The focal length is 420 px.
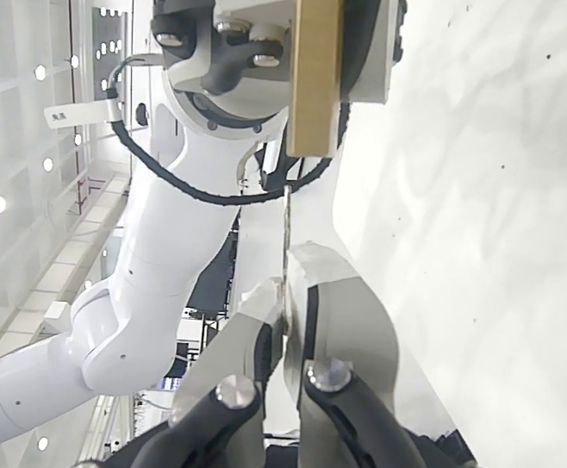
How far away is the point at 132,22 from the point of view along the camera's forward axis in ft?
19.545

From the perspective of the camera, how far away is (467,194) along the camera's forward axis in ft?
0.933

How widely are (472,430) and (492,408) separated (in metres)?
0.025

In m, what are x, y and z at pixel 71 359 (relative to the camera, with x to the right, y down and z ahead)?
(-0.219, 0.129, 0.410)

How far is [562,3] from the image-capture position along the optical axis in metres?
0.221

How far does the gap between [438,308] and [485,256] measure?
0.199 ft

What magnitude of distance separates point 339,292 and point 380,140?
14.25 inches

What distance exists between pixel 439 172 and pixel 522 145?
82 mm

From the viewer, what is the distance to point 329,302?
0.100m

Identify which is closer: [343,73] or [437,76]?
[343,73]

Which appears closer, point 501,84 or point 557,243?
point 557,243

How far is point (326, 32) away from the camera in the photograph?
0.089m

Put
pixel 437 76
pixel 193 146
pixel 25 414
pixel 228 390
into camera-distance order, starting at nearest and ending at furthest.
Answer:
1. pixel 228 390
2. pixel 193 146
3. pixel 437 76
4. pixel 25 414

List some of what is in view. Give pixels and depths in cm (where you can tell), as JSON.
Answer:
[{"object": "key", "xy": [287, 219]}, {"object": "lock", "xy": [314, 65], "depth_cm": 9.1}]

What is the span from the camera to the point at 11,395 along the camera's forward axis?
405mm

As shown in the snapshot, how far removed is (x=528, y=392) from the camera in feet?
0.698

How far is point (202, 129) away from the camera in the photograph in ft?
0.782

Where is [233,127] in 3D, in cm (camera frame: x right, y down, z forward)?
(-2.6, -6.1, 23.5)
